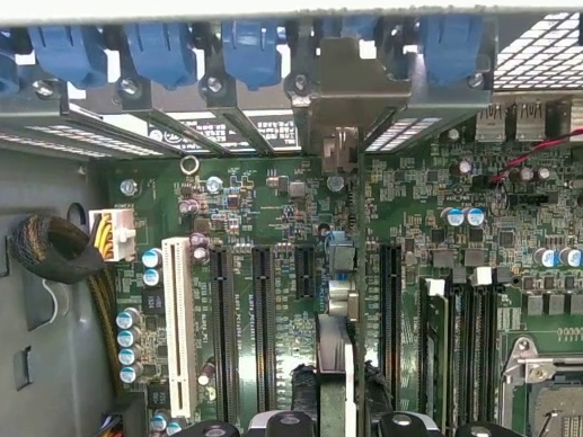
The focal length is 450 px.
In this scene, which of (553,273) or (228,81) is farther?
(553,273)

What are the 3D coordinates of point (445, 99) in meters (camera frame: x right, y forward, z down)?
(0.036, 0.105, -0.028)

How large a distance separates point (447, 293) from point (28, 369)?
0.583 ft

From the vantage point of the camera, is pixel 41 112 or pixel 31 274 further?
pixel 31 274

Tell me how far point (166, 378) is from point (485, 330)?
0.526 feet

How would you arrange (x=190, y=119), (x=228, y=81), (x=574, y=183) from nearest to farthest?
(x=228, y=81), (x=190, y=119), (x=574, y=183)

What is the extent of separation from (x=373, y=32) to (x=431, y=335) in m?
0.157

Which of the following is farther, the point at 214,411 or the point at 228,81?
the point at 214,411

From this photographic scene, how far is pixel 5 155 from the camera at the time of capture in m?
0.159

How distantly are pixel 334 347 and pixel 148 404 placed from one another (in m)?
0.122

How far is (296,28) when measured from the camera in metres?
0.102

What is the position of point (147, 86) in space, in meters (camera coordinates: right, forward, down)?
(-0.034, 0.107, -0.031)

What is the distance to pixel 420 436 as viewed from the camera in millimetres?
95

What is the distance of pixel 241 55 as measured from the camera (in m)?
0.094

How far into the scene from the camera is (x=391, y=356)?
21.3 cm

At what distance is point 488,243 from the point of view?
21.1cm

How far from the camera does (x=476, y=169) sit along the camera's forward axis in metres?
0.210

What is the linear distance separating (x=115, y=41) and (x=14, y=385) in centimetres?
12.9

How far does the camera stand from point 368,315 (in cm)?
21.4

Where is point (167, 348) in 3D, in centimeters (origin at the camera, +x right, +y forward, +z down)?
(-6.2, 21.9, 6.5)

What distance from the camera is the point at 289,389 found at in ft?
0.714

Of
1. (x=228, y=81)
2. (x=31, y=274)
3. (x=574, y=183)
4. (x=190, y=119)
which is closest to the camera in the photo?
(x=228, y=81)

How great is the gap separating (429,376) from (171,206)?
0.151 m
